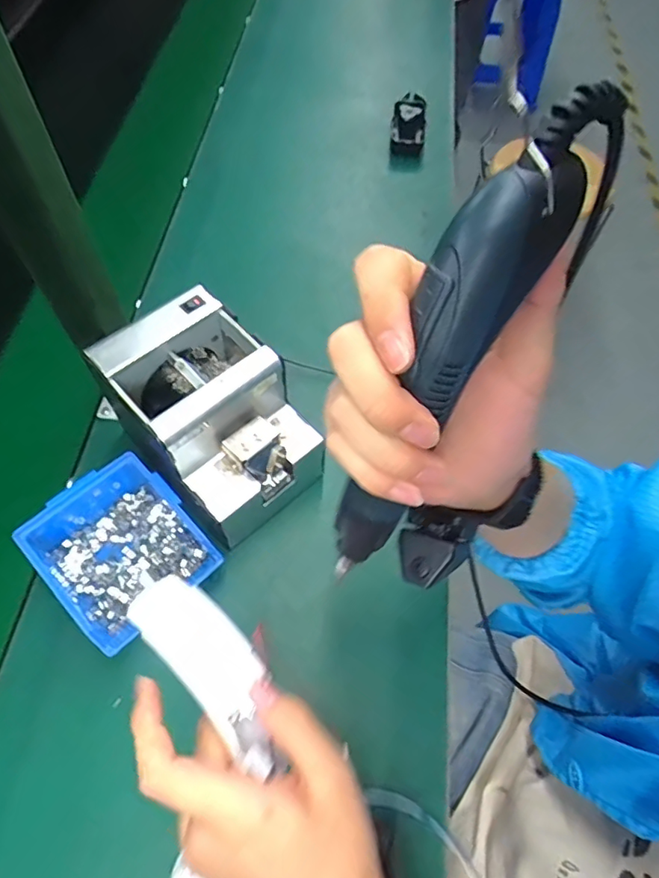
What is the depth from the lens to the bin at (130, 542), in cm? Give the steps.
Opposite edges: (35, 515), (136, 637)
Physical span parallel to the image plane ≈ 14.4 cm
Apparent span = √((136 - 35)² + (637 - 515)²) = 158 px
Focal length ≈ 540 px
Distance = focal length · physical span / apparent span = 540 · 14.4 / 158 = 49.2 cm
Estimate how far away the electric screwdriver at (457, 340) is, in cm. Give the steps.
Opposite edges: (606, 81), (403, 580)
Physical span parallel to the image plane ≈ 22.7 cm
Apparent span = √((606 - 403)² + (580 - 81)²) = 539 px
Distance = focal length · physical span / apparent span = 540 · 22.7 / 539 = 22.7 cm
